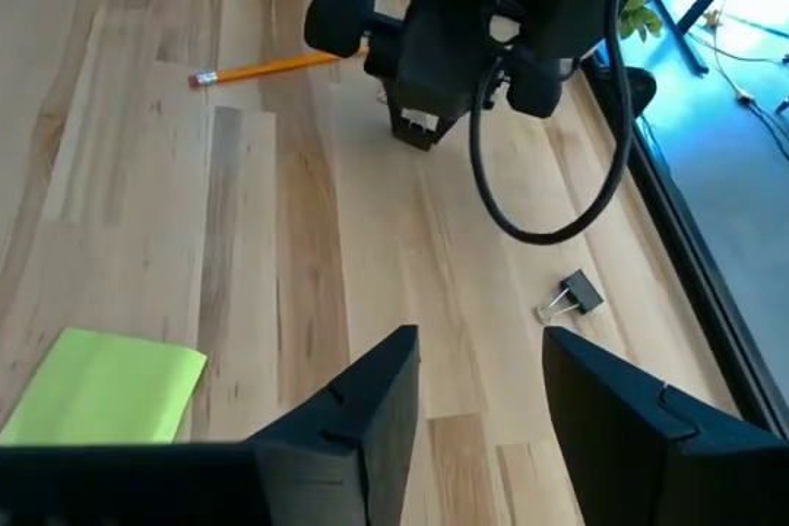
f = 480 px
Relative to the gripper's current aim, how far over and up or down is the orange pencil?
19.5 centimetres left, then 6.2 centimetres up.
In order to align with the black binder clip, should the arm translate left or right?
Right.
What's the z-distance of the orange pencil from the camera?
About 37.2 centimetres.
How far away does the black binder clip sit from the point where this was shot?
About 38.8 centimetres.
